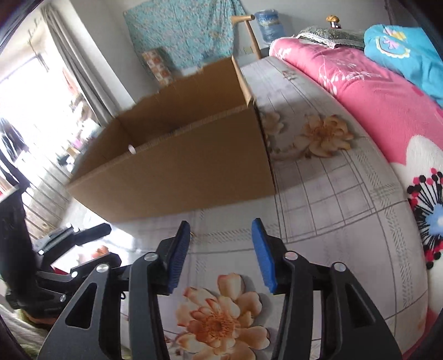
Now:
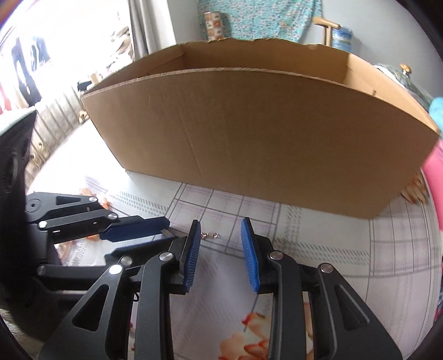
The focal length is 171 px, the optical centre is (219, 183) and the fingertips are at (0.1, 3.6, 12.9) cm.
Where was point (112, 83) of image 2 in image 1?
[83, 173]
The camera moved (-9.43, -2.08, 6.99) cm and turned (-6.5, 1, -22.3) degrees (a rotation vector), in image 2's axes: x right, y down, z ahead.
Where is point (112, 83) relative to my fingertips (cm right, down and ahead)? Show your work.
Same point in image 1: (83, 173)
Lens distortion: too large to triangulate
Estimated depth ≈ 14.4 cm
Right of the camera ≈ -12.6 cm
Down from the camera ≈ -11.7 cm
From the fingertips = (right, down, depth) - fingertips = (-12.6, -11.7, 14.4) - (0.1, 3.6, 12.9) = (-12.7, -15.3, 1.5) cm
Between the fingers? no
